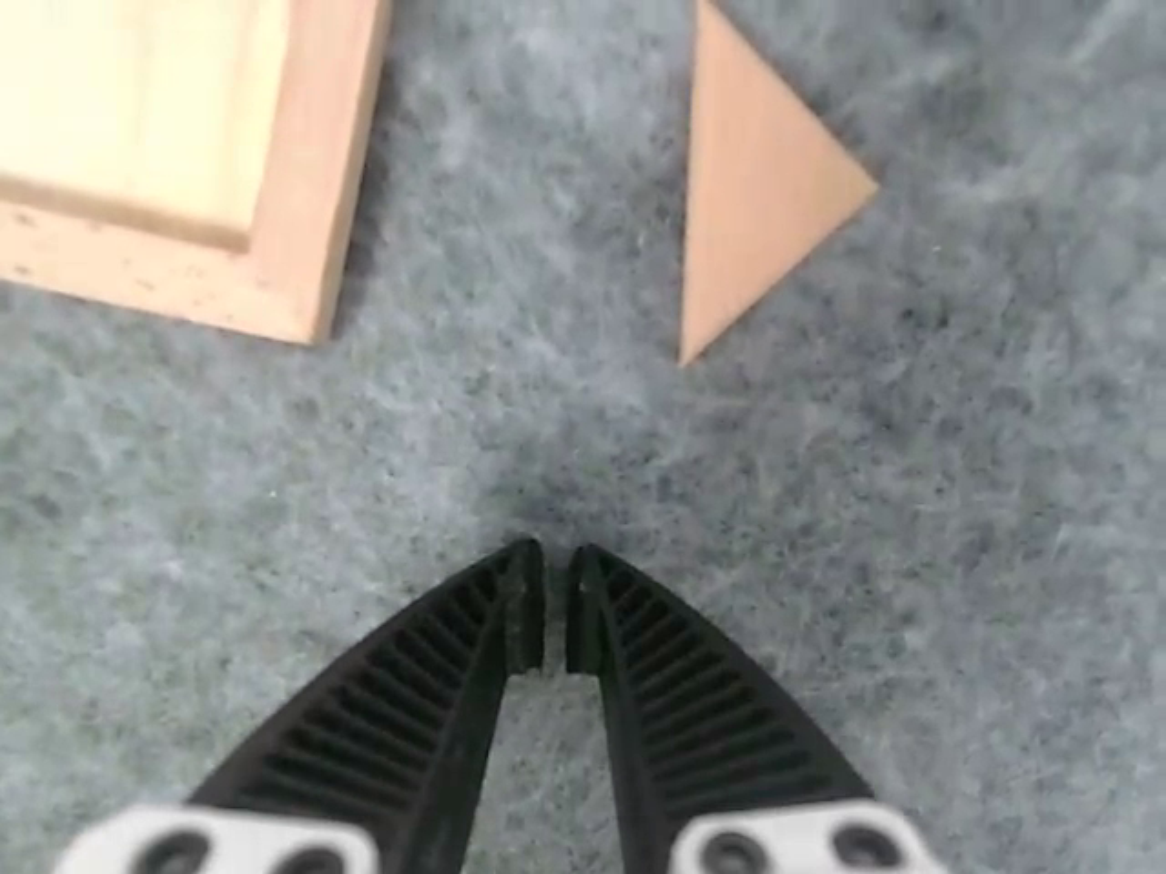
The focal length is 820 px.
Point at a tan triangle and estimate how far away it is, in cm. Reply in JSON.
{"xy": [758, 181], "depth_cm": 10.9}
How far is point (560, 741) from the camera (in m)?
0.13
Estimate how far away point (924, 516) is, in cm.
12.8
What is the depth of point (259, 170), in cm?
10.9
